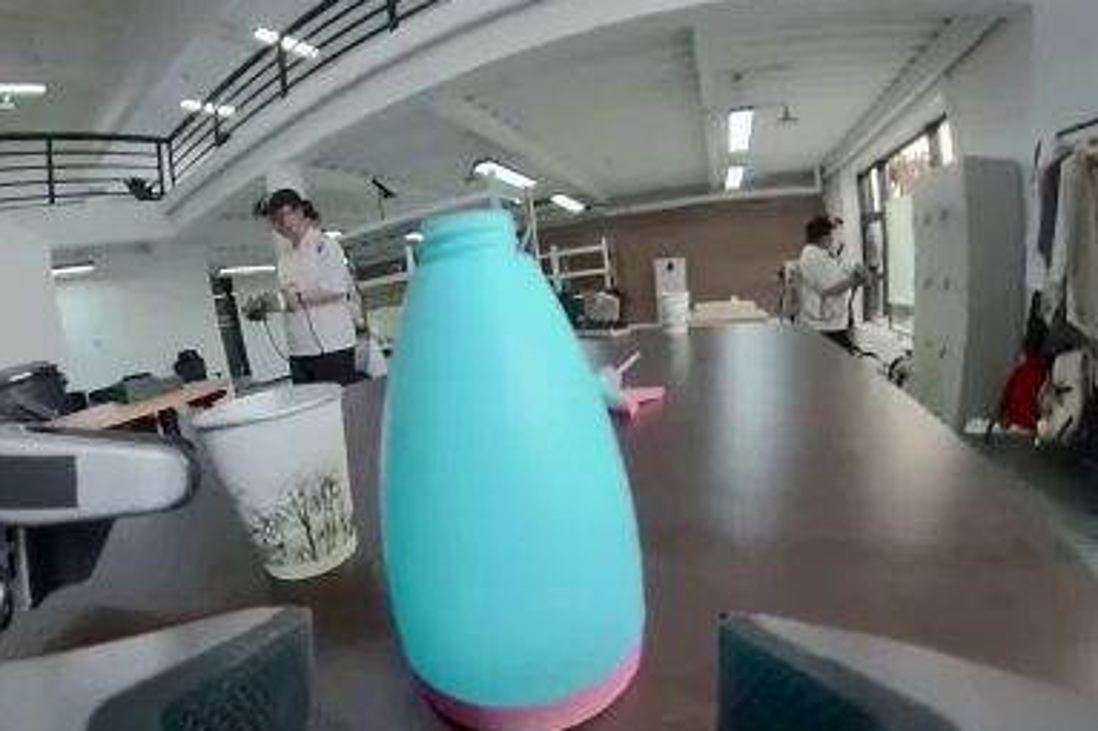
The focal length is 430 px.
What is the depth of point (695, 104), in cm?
294.2
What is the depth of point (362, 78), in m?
2.401
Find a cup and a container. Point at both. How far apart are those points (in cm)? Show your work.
Cup: at (285, 480), depth ~ 19.6 cm
Container: at (511, 485), depth ~ 11.4 cm
Difference across the image ~ 11.1 cm
Depth difference = 19.6 - 11.4 = 8.2 cm
Distance = sqrt(difference across the image**2 + depth difference**2) = sqrt(11.1**2 + 8.2**2) = 13.8 cm
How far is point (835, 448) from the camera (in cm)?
26.9
